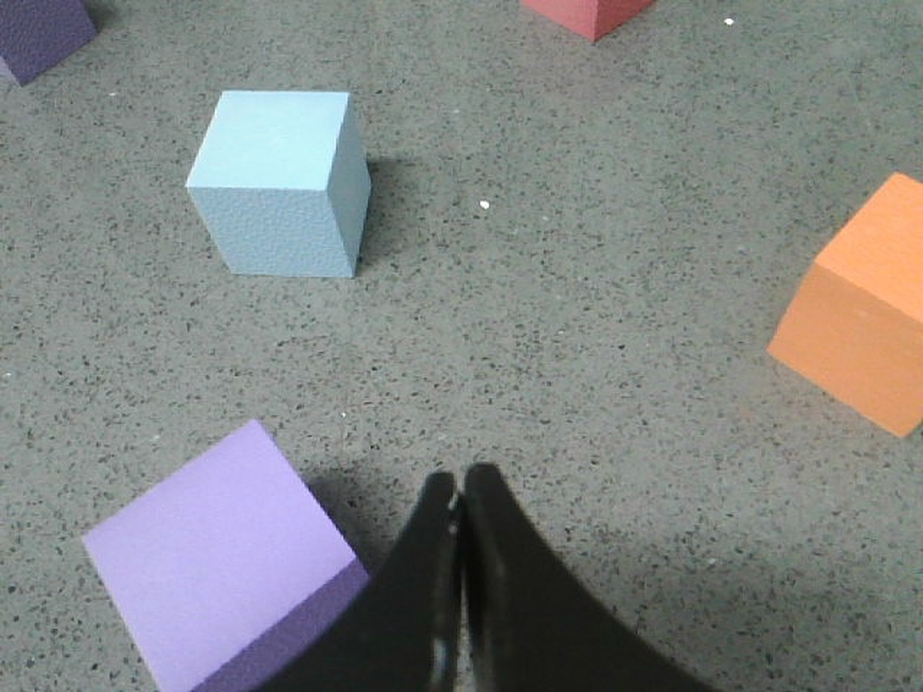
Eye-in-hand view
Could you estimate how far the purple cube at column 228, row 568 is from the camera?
Around 206 millimeters.
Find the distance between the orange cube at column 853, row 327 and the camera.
Around 259 millimeters.
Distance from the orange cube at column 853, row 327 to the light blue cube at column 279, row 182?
Around 228 millimeters.
